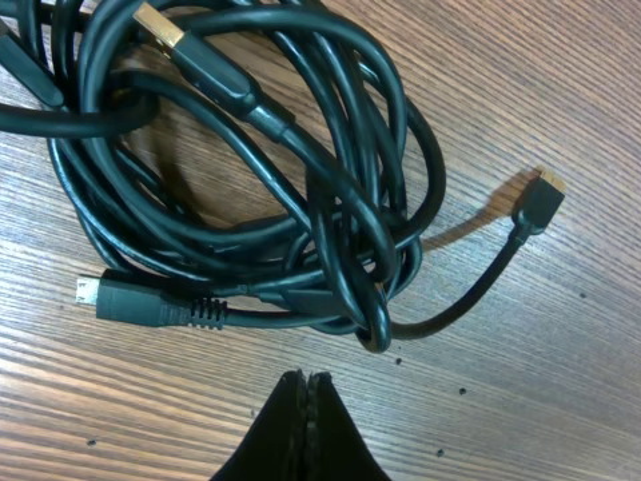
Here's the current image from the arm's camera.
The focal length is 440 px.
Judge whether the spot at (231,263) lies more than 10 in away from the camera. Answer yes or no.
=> no
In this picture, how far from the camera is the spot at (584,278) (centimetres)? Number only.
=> 22.2
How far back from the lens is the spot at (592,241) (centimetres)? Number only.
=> 21.4
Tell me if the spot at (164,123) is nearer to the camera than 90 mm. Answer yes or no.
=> no
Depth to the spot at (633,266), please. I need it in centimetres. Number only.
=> 22.7
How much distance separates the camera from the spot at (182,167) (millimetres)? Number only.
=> 158
